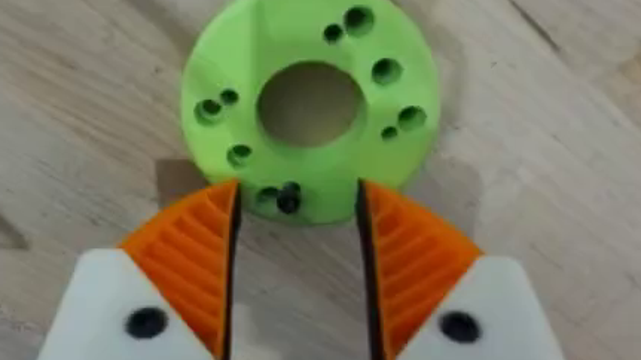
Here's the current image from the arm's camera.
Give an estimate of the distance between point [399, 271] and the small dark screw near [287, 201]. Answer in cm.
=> 6.4
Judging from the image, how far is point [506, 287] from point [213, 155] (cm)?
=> 11.4
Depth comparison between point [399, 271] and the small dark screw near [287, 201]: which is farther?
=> small dark screw near [287, 201]
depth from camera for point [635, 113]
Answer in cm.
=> 21.8
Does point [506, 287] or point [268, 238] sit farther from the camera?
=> point [268, 238]
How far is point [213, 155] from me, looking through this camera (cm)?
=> 20.6
